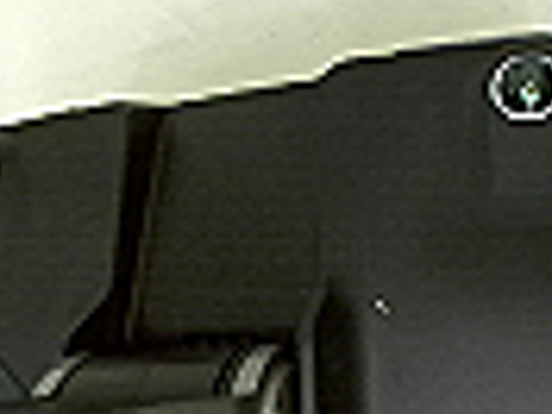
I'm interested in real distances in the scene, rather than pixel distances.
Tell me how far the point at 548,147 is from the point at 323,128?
180 mm

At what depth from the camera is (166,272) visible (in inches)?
21.14

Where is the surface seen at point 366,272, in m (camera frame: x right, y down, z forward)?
(0.069, 0.050, 0.424)

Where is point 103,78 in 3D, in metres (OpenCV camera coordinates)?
(-0.265, -0.202, 0.937)

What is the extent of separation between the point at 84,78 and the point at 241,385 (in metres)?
0.728

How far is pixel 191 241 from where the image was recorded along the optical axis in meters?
0.538

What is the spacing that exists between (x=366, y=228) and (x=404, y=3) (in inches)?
18.23

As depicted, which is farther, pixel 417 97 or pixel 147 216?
pixel 147 216

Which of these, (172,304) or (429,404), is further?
(172,304)

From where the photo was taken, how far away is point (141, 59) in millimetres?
916

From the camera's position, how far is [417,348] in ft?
1.307

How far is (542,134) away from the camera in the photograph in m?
0.402

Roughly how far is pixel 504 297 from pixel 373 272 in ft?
0.320

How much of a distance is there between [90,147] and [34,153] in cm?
6.6

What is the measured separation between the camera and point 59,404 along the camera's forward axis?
38.4cm

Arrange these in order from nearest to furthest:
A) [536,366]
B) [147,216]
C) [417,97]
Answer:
[536,366] < [417,97] < [147,216]

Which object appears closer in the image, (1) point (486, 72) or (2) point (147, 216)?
(1) point (486, 72)

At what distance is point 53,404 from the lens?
1.260ft

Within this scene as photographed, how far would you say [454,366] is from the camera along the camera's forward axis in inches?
15.25

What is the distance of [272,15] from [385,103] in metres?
0.445

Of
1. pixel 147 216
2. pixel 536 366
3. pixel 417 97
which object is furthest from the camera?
pixel 147 216

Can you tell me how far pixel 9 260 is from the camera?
22.77 inches

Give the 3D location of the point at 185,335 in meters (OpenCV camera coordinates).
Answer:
(-0.075, 0.110, 0.503)
